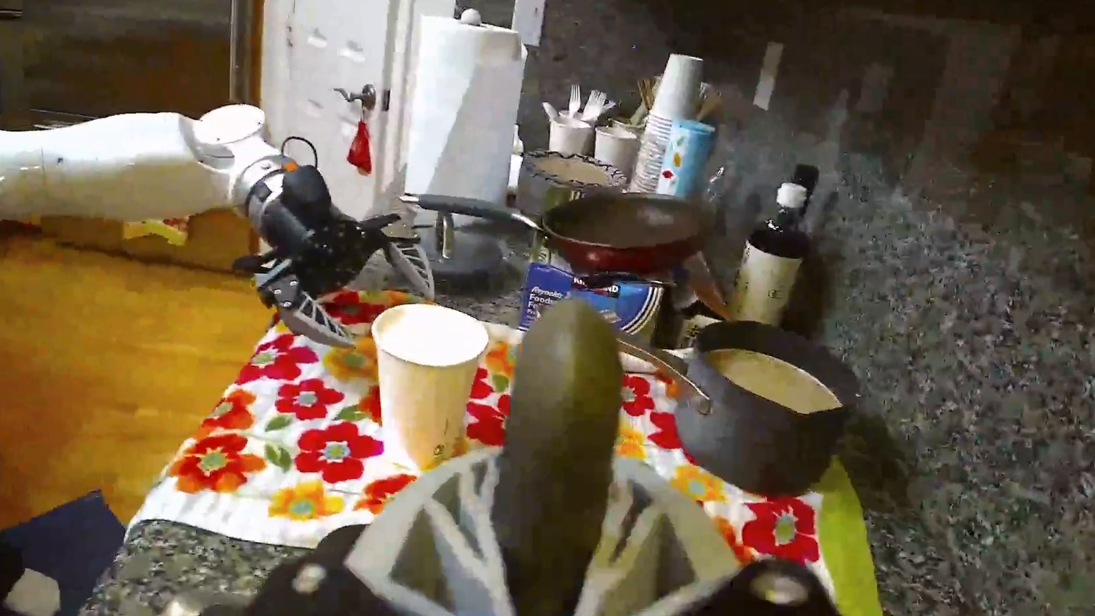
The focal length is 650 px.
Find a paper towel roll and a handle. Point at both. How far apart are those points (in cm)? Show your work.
Paper towel roll: pixel (466, 98), depth ≈ 89.3 cm
Handle: pixel (442, 199), depth ≈ 80.5 cm
Offset in the image plane ≈ 15.3 cm
Depth offset = 89.3 − 80.5 = 8.8 cm
Straight-line distance = √(offset in the image plane² + depth offset²) = √(15.3² + 8.8²) = 17.7 cm
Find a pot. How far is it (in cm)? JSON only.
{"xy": [768, 447], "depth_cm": 51.4}
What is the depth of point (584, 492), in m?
0.085
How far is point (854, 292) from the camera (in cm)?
72.8
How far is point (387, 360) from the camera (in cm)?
46.2
